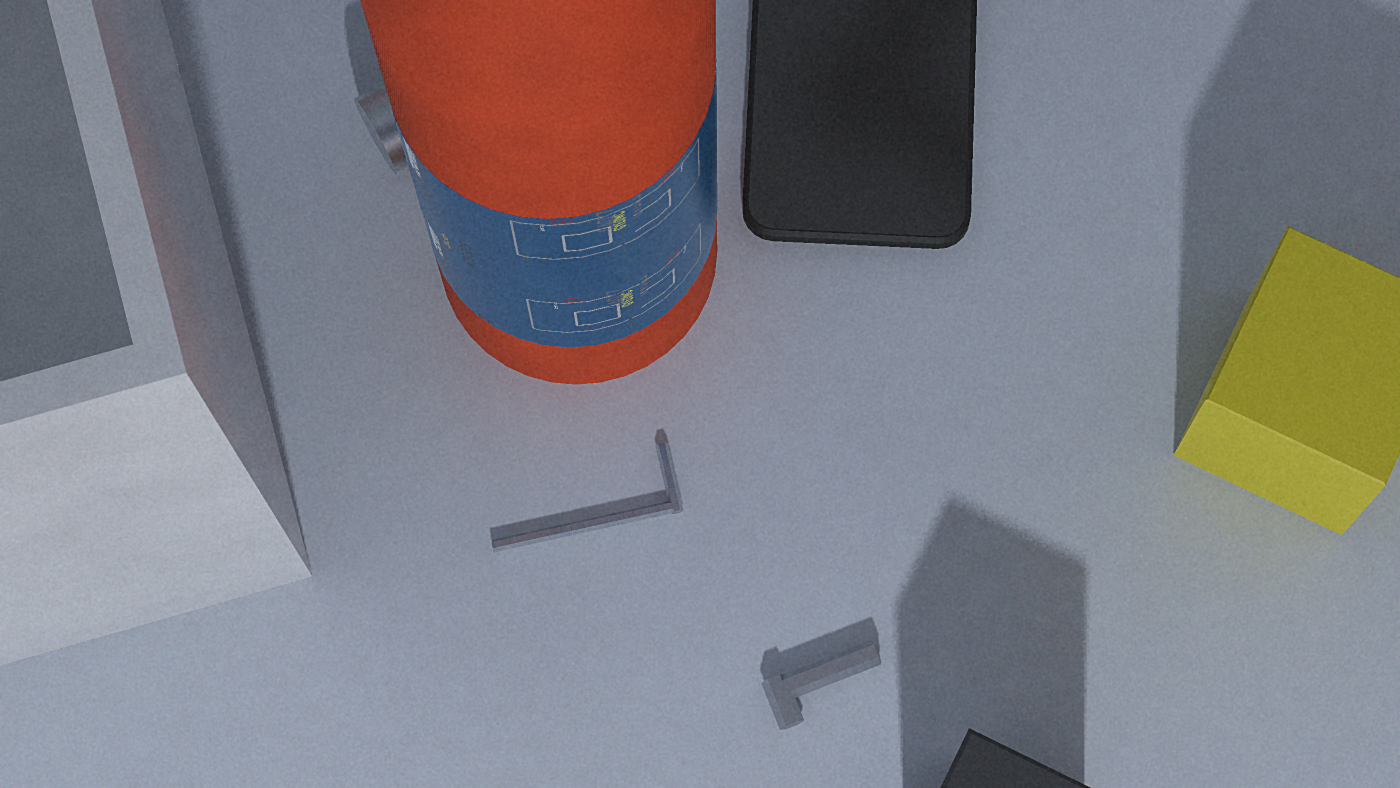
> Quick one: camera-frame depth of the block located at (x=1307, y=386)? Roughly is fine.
Approximately 85 cm.
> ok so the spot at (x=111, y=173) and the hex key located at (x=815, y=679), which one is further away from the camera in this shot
The hex key located at (x=815, y=679).
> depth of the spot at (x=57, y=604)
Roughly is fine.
Approximately 85 cm.
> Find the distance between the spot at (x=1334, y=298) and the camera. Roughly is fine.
Approximately 86 cm.
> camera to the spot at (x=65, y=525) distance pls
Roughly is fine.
Approximately 78 cm.
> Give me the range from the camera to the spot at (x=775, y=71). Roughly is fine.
Approximately 94 cm.
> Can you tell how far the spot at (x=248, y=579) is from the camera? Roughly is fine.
Approximately 88 cm.
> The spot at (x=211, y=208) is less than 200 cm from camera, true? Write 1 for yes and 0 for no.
1
